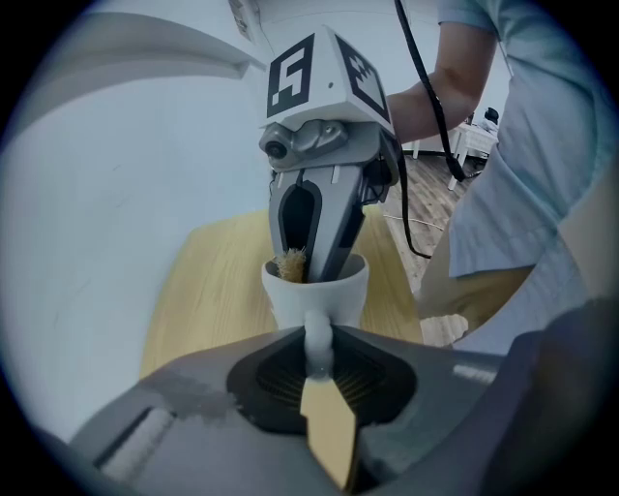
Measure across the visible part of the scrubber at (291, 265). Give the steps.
Actual size: about 2.1 cm
Opposite edges: (277, 265), (305, 265)
Size in pixels = 305 - 277 = 28 px
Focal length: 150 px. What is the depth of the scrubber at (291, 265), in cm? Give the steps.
Distance = focal length * actual size / size in pixels = 150 * 2.1 / 28 = 11.2 cm
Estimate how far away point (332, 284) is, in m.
0.108
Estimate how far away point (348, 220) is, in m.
0.093
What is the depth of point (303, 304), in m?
0.109
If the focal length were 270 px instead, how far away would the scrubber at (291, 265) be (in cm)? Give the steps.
Distance = focal length * actual size / size in pixels = 270 * 2.1 / 28 = 20.2 cm
